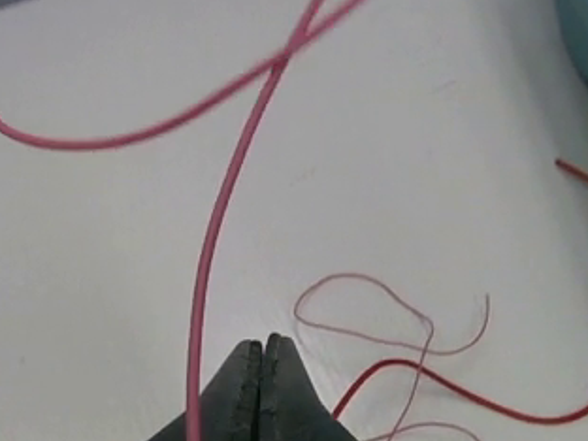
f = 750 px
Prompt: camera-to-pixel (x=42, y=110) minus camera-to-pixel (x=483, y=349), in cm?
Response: 9.1 cm

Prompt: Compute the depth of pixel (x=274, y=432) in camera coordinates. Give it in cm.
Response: 9.3 cm

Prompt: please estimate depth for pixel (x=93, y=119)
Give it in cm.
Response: 47.0 cm

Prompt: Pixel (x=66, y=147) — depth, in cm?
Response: 45.9 cm

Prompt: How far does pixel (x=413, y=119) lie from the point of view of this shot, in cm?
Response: 46.1 cm

